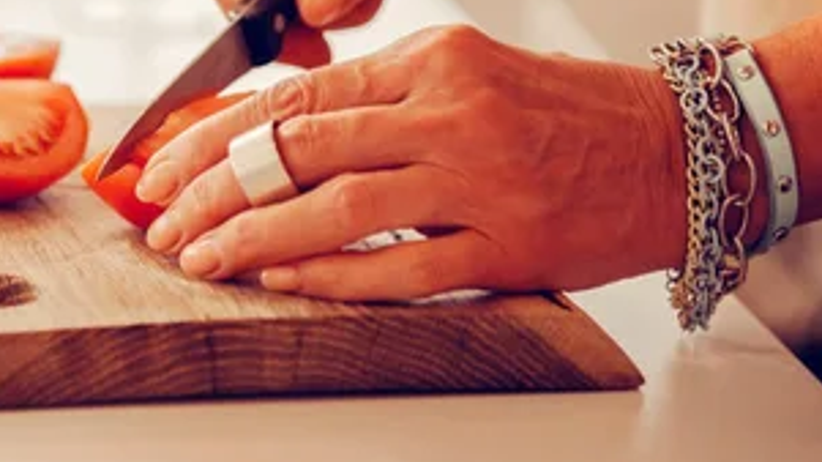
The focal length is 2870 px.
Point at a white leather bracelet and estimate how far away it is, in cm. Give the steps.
Location: (768, 146)
Edge pixels: (746, 47), (787, 236)
Apparent span = sqrt((787 - 746)**2 + (236 - 47)**2) = 193 px
Real span ~ 5.7 cm
Depth = focal length * real span / apparent span = 2870 * 5.7 / 193 = 84.8 cm
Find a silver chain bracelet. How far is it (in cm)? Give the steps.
Location: (708, 179)
Edge pixels: (703, 39), (708, 323)
Apparent span = sqrt((708 - 703)**2 + (323 - 39)**2) = 284 px
Real span ~ 8.4 cm
Depth = focal length * real span / apparent span = 2870 * 8.4 / 284 = 84.9 cm
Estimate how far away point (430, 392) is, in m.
0.822
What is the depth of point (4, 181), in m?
0.895
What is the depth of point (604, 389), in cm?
83.1
